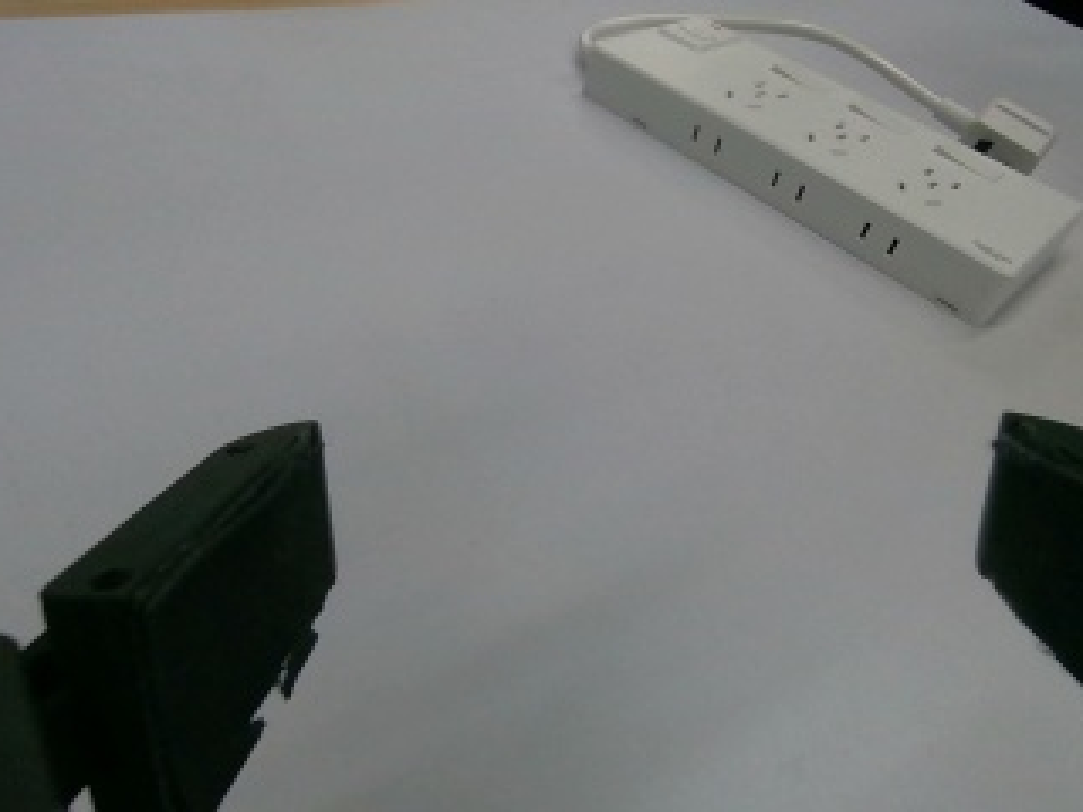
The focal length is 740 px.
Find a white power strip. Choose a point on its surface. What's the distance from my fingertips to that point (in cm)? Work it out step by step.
Where the fingertips would meet: pixel (641, 455), depth ≈ 11.4 cm
White power strip: pixel (949, 221), depth ≈ 27.6 cm
Forward = object depth - fingertip depth = 27.6 - 11.4 = 16.2 cm
Right of the fingertips ≈ 13.0 cm
Down from the fingertips ≈ -7.8 cm
Distance = sqrt(forward^2 + right^2 + down^2) = sqrt(16.2^2 + 13.0^2 + (-7.8)^2) = 22.2 cm
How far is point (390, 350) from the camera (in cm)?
22.0
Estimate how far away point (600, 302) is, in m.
0.251
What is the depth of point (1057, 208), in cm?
29.7
